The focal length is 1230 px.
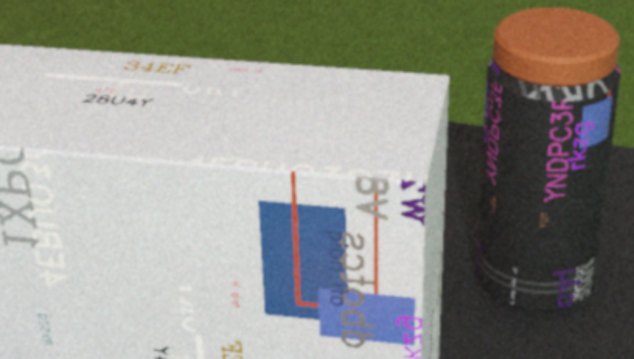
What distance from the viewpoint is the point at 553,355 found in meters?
0.606

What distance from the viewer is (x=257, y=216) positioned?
36.1 cm

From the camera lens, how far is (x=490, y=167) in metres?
0.604

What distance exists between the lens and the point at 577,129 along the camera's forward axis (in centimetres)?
57.1

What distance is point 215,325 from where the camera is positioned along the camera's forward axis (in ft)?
1.271

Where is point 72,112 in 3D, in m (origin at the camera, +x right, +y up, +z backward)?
(-0.076, 0.021, -0.383)

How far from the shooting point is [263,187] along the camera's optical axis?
35.5 cm

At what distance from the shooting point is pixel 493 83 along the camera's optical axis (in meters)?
0.581

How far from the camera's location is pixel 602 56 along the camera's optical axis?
0.559 meters

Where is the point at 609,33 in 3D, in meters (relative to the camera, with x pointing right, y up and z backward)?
(0.138, 0.069, -0.575)

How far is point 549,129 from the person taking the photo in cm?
57.0
